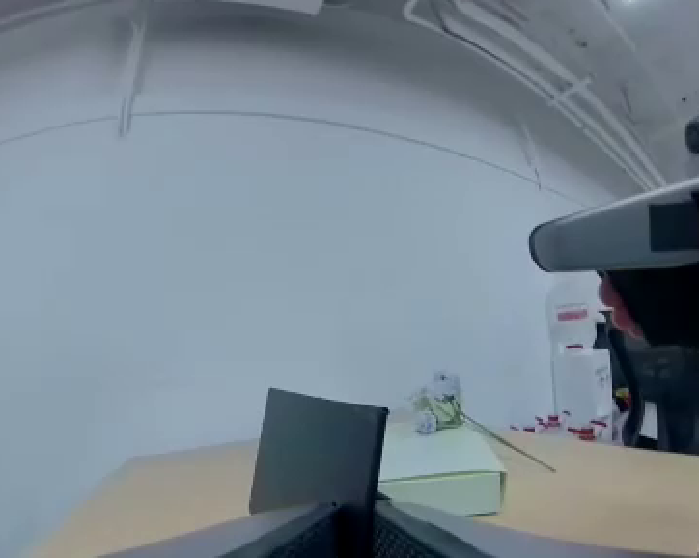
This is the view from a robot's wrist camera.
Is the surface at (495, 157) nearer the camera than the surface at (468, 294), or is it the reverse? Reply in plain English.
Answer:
Of the surface at (495, 157) and the surface at (468, 294), the camera is closer to the surface at (468, 294).
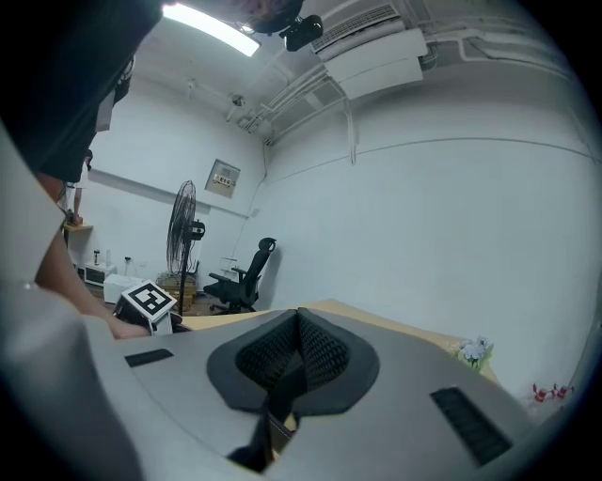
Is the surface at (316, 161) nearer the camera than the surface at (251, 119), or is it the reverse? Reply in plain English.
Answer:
Of the surface at (316, 161) and the surface at (251, 119), the camera is closer to the surface at (316, 161).
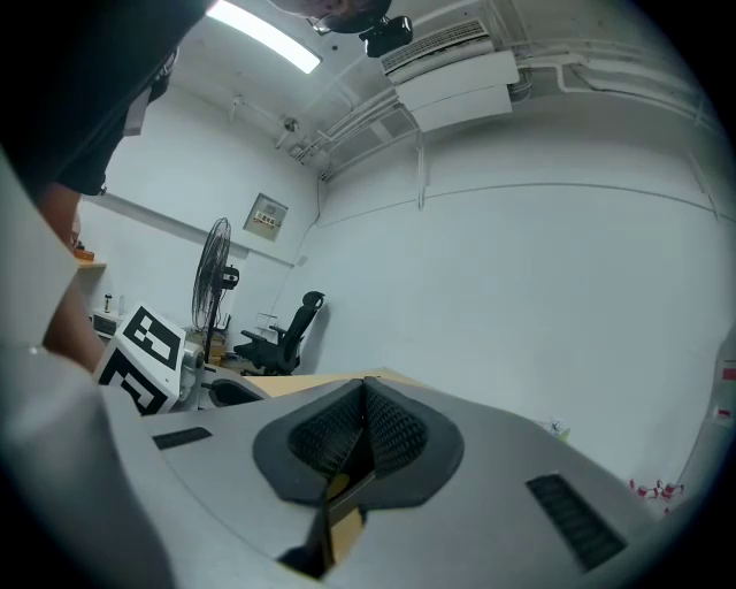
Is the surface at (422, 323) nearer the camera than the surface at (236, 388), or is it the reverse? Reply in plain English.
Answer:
Of the surface at (422, 323) and the surface at (236, 388), the camera is closer to the surface at (236, 388).
